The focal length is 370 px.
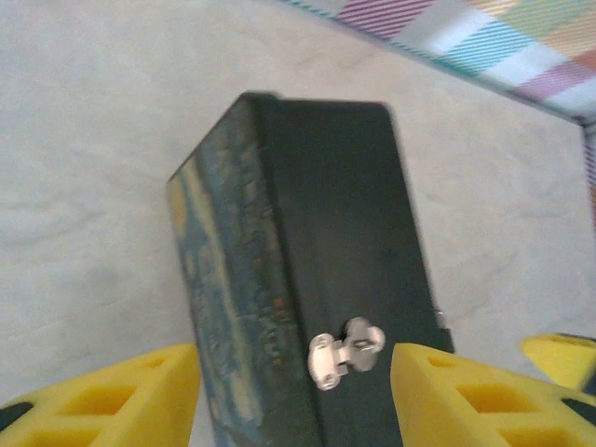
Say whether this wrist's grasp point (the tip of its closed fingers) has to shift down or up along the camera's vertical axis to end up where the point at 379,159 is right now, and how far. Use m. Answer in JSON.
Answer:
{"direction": "up", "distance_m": 0.068}

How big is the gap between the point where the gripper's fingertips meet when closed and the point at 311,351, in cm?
6.1

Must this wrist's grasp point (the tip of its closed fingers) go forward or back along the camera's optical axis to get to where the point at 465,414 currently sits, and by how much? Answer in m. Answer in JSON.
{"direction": "back", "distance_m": 0.034}

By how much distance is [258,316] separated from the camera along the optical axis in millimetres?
183

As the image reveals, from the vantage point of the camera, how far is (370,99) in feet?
1.42

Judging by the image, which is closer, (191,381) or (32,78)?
(191,381)

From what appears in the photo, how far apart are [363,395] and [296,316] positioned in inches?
1.89

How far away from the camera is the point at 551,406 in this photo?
0.06 meters

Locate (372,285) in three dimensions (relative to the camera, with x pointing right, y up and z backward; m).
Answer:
(0.038, -0.029, -0.172)

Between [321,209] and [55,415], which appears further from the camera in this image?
[321,209]

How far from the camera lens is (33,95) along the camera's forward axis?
0.887 ft

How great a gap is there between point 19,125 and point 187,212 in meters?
0.14

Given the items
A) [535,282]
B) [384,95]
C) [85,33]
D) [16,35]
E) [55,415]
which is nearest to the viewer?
[55,415]

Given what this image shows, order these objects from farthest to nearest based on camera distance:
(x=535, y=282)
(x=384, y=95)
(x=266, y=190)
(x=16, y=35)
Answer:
(x=535, y=282) → (x=384, y=95) → (x=16, y=35) → (x=266, y=190)

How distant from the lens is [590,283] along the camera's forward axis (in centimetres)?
61.4

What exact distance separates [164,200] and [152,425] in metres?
0.26

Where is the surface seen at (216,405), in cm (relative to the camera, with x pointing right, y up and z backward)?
(-5.8, -13.8, -27.7)

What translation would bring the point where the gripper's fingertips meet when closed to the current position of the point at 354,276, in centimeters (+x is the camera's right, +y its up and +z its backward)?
(2.8, 1.2, -7.6)

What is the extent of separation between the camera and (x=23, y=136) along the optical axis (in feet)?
0.87

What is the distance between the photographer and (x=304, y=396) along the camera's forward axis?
0.514ft

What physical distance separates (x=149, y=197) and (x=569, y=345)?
40.0cm

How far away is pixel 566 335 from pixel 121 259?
16.44 inches

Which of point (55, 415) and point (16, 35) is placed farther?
point (16, 35)

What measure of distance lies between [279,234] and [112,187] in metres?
0.19

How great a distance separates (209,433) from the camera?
296mm

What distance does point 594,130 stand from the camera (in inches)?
27.70

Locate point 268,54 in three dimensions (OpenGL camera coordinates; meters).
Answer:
(-0.025, 0.174, -0.373)
